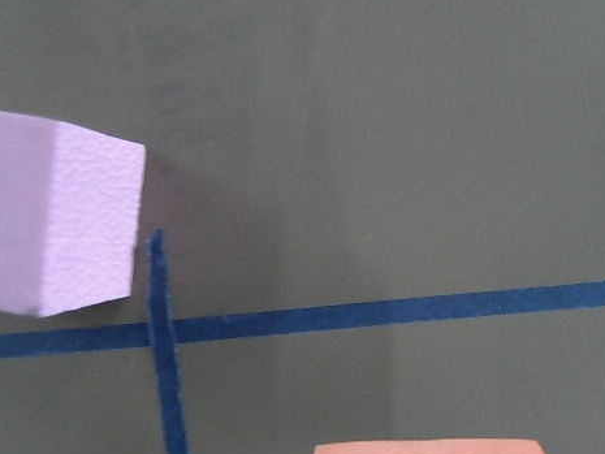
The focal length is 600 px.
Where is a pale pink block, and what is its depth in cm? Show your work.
Position in the image: (59, 184)
Opposite edges: (40, 316), (62, 123)
Apparent size = sqrt((62 - 40)**2 + (316 - 123)**2) = 194 px
Actual size ~ 5.8 cm
Depth = focal length * actual size / apparent size = 600 * 5.8 / 194 = 17.9 cm
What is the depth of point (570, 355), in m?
0.24
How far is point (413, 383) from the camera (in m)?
0.24
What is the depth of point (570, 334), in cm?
23.7
